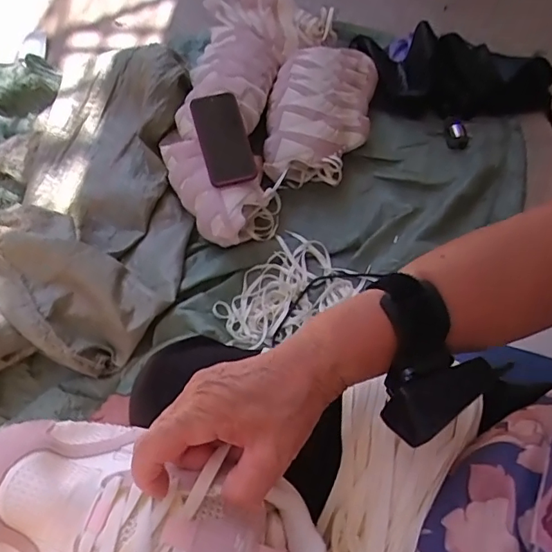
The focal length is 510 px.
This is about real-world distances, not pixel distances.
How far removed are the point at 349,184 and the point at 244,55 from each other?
1.078ft

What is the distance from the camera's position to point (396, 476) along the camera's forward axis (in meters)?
0.35

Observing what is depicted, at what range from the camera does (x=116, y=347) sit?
804 mm

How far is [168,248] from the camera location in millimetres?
904

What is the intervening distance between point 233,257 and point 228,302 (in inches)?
3.63

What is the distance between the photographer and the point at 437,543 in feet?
1.03

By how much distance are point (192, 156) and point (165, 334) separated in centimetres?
32.4

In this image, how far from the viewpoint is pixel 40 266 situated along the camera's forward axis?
766 mm

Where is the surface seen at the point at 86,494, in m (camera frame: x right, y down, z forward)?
(-0.111, 0.128, 0.299)

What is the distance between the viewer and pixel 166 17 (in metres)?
1.27

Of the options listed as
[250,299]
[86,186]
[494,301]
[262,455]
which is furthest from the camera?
[86,186]

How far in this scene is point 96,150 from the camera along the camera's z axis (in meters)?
0.98

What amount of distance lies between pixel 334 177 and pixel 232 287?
309 millimetres

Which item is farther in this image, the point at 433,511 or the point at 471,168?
the point at 471,168

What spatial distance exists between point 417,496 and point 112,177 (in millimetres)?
817

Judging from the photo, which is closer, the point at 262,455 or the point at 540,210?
the point at 262,455

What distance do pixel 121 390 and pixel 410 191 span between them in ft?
2.14

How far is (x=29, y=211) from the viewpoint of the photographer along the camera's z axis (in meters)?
0.82

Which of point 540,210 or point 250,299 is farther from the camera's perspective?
point 250,299

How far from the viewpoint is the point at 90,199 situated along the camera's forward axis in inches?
35.91

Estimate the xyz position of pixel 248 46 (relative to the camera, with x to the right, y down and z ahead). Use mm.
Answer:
(-57, -467, 1034)

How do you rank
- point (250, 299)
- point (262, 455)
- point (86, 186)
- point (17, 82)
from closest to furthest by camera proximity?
1. point (262, 455)
2. point (250, 299)
3. point (86, 186)
4. point (17, 82)

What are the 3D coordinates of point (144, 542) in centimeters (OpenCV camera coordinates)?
(-7.4, 15.1, 28.8)
